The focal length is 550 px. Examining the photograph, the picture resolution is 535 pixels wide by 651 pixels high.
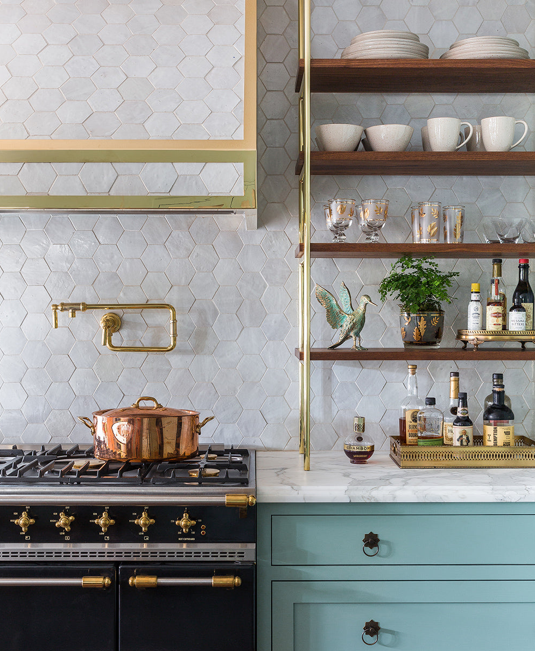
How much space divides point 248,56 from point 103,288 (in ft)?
3.32

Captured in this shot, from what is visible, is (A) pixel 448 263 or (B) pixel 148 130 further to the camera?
(A) pixel 448 263

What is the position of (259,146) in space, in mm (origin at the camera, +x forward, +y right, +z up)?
(2198, -31, 713)

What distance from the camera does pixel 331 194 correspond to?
2191mm

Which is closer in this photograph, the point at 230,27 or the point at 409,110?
the point at 230,27

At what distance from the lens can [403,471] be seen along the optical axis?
1.83m

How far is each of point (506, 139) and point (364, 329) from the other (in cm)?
85

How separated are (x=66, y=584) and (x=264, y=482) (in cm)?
62

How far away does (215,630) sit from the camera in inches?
61.6

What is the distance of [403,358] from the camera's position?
1881 mm

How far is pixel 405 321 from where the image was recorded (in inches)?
79.0

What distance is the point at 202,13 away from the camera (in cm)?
176

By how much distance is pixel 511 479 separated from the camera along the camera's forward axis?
1.74 metres

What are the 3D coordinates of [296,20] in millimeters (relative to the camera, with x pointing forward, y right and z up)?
(2184, 114, 1204)

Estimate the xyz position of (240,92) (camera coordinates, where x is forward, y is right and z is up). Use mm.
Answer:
(1769, -87, 745)

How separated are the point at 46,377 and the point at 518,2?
2.40 metres

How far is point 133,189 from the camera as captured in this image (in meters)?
1.76

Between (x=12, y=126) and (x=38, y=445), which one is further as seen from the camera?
(x=38, y=445)

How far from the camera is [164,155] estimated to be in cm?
176

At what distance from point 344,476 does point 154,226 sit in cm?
119

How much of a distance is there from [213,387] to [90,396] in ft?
1.59
